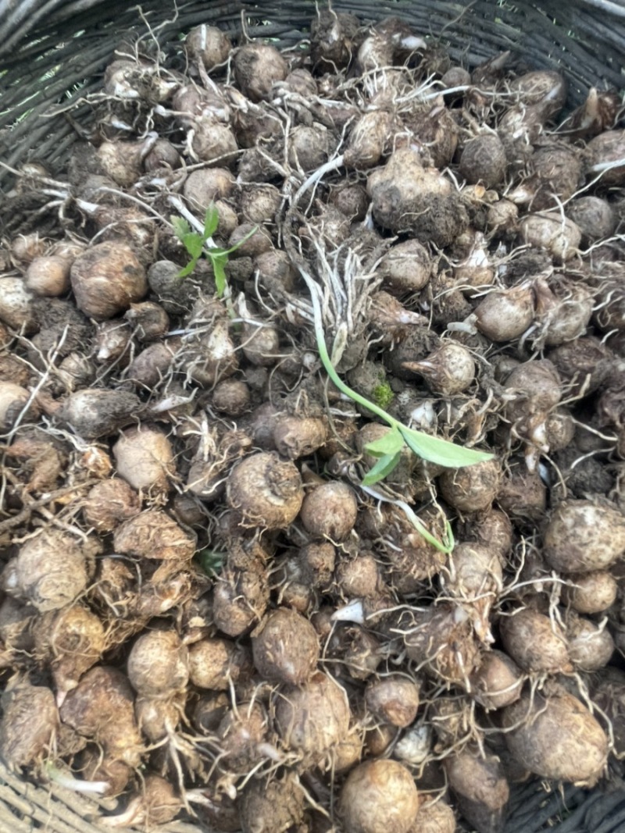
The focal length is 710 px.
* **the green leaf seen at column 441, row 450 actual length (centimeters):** 3.5
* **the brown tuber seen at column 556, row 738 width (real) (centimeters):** 3.5
